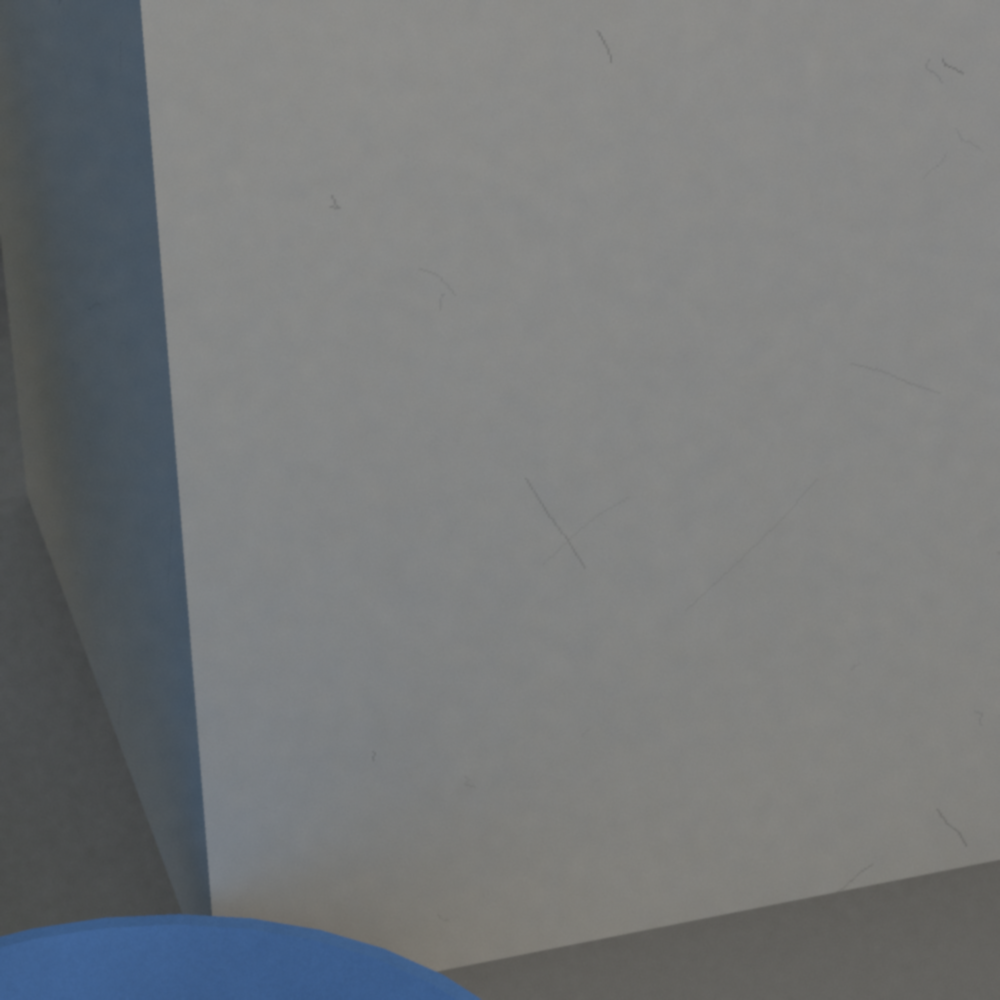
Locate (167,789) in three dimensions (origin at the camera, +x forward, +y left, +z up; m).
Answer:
(0.605, 0.060, -0.052)

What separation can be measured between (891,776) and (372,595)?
11.0 centimetres

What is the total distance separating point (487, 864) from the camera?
58.7 centimetres

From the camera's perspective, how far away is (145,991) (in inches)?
22.23

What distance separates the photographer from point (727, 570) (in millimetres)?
574

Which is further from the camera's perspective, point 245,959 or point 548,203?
point 245,959

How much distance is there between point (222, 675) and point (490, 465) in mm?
56

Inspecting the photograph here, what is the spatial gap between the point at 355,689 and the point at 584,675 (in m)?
0.041

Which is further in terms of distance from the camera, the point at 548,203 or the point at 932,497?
the point at 932,497

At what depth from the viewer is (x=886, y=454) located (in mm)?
572

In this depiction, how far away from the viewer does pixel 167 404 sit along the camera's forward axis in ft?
1.748

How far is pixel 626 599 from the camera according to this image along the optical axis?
570 mm

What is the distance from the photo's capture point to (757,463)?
1.854 feet

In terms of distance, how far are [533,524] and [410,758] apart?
4.7 centimetres

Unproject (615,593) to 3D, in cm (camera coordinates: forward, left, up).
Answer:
(56.9, -2.0, -1.6)

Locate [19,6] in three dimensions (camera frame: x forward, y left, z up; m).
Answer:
(0.632, 0.090, 0.093)

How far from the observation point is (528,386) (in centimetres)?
54.5

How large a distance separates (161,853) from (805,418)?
0.504ft

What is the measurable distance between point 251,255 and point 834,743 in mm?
149

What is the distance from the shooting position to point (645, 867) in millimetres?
598
